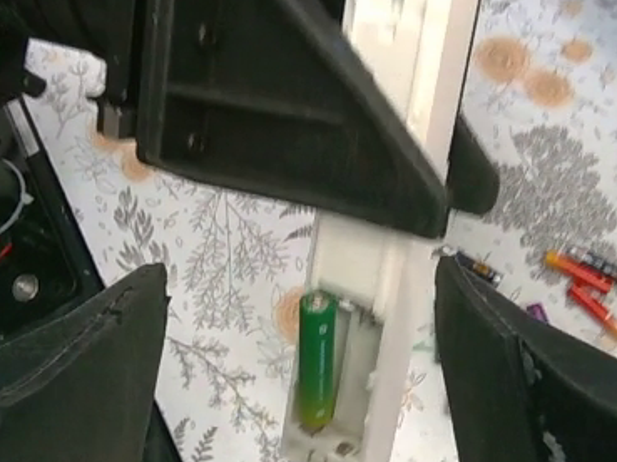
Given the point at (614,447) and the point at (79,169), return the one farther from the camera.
the point at (79,169)
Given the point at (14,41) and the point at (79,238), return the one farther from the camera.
the point at (79,238)
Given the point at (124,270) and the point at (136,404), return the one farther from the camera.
the point at (124,270)
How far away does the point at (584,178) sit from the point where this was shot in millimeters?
445 mm
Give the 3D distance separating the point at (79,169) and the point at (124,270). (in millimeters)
94 mm
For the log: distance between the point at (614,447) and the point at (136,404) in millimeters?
86 mm
